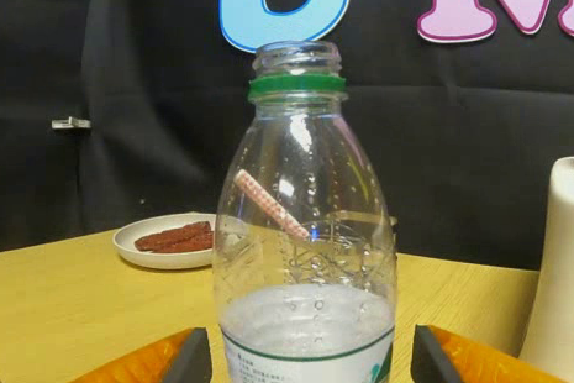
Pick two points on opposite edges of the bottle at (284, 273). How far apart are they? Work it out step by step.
Physical span: about 5.6 cm
Edges: (215, 277), (395, 269)
Apparent span = sqrt((395 - 215)^2 + (277 - 269)^2) = 180 px
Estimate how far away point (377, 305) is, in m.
0.117
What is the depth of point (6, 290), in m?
0.414
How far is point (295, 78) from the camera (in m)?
0.118
